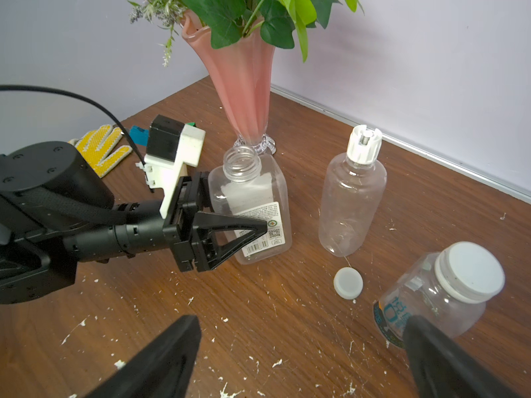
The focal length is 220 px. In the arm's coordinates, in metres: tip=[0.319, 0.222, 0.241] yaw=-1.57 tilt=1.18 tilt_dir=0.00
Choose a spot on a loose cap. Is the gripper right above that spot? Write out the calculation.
Loose cap: at (348, 282)
Spot straight below the gripper: (292, 379)
Error right in the image ~ 0.081 m
Error up in the image ~ 0.107 m
Image right, in the arm's axes = (cos(yaw), sin(yaw)) = (cos(-1.57), sin(-1.57)) = (0.001, -1.000)
Image up, in the arm's axes = (-sin(yaw), cos(yaw)) = (1.000, 0.001)
Move = error right * image right + error up * image up = 0.081 * (0.001, -1.000) + 0.107 * (1.000, 0.001) = (0.107, -0.081) m
New position = tip + move = (0.319, 0.222) + (0.107, -0.081) = (0.426, 0.141) m
Distance to move = sqrt(0.107**2 + (-0.081)**2) = 0.134 m
Lined up (within 0.02 m)? 0.134 >= 0.02, so no
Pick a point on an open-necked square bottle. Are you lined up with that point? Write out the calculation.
Open-necked square bottle: at (253, 192)
Spot straight below the gripper: (292, 379)
Error right in the image ~ -0.046 m
Error up in the image ~ 0.149 m
Image right, in the arm's axes = (cos(yaw), sin(yaw)) = (cos(-1.57), sin(-1.57)) = (0.001, -1.000)
Image up, in the arm's axes = (-sin(yaw), cos(yaw)) = (1.000, 0.001)
Move = error right * image right + error up * image up = -0.046 * (0.001, -1.000) + 0.149 * (1.000, 0.001) = (0.149, 0.046) m
New position = tip + move = (0.319, 0.222) + (0.149, 0.046) = (0.468, 0.268) m
Distance to move = sqrt(0.149**2 + 0.046**2) = 0.156 m
Lined up (within 0.02 m)? 0.156 >= 0.02, so no
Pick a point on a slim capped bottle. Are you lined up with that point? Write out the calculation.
Slim capped bottle: at (353, 199)
Spot straight below the gripper: (292, 379)
Error right in the image ~ 0.071 m
Error up in the image ~ 0.151 m
Image right, in the arm's axes = (cos(yaw), sin(yaw)) = (cos(-1.57), sin(-1.57)) = (0.001, -1.000)
Image up, in the arm's axes = (-sin(yaw), cos(yaw)) = (1.000, 0.001)
Move = error right * image right + error up * image up = 0.071 * (0.001, -1.000) + 0.151 * (1.000, 0.001) = (0.151, -0.071) m
New position = tip + move = (0.319, 0.222) + (0.151, -0.071) = (0.470, 0.151) m
Distance to move = sqrt(0.151**2 + (-0.071)**2) = 0.167 m
Lined up (within 0.02 m)? 0.167 >= 0.02, so no
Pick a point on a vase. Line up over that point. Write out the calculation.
Vase: at (242, 90)
Spot straight below the gripper: (292, 379)
Error right in the image ~ -0.082 m
Error up in the image ~ 0.327 m
Image right, in the arm's axes = (cos(yaw), sin(yaw)) = (cos(-1.57), sin(-1.57)) = (0.001, -1.000)
Image up, in the arm's axes = (-sin(yaw), cos(yaw)) = (1.000, 0.001)
Move = error right * image right + error up * image up = -0.082 * (0.001, -1.000) + 0.327 * (1.000, 0.001) = (0.327, 0.082) m
New position = tip + move = (0.319, 0.222) + (0.327, 0.082) = (0.646, 0.304) m
Distance to move = sqrt(0.327**2 + 0.082**2) = 0.337 m
Lined up already (within 0.02 m)? 0.337 >= 0.02, so no
